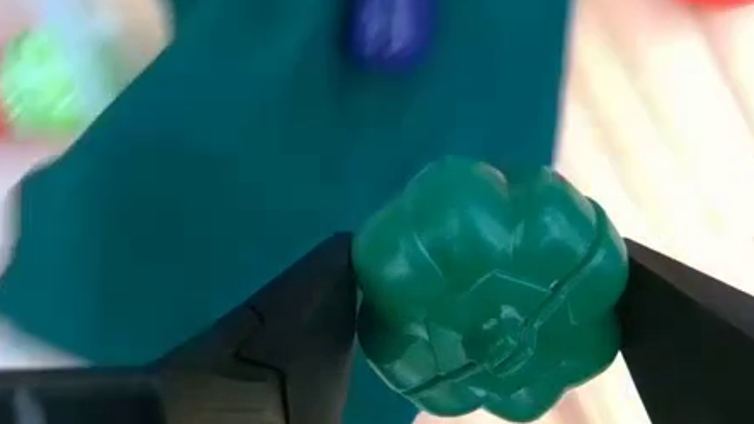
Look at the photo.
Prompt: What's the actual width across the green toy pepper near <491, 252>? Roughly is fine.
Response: Just about 4 cm.

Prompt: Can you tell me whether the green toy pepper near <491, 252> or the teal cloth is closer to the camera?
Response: The green toy pepper is the nearer one.

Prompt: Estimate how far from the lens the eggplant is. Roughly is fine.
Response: The depth is 22 cm.

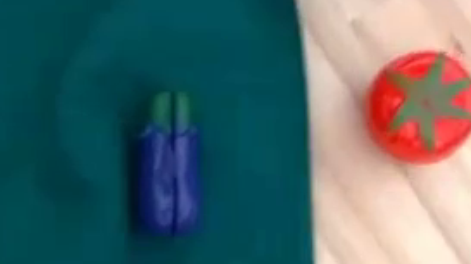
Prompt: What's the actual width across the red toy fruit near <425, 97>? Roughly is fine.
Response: Just about 5 cm.

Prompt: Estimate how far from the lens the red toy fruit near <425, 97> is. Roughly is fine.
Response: The depth is 26 cm.

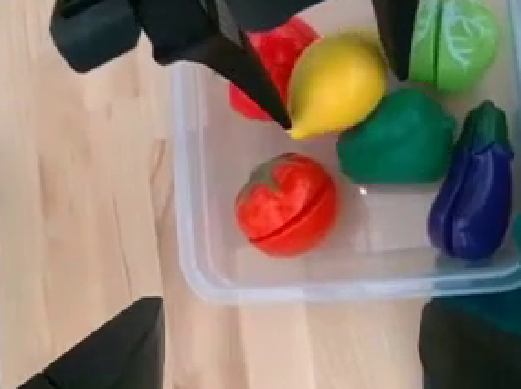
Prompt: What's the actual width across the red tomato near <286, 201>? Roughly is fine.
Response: Just about 5 cm.

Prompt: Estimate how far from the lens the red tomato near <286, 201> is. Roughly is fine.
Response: The depth is 30 cm.

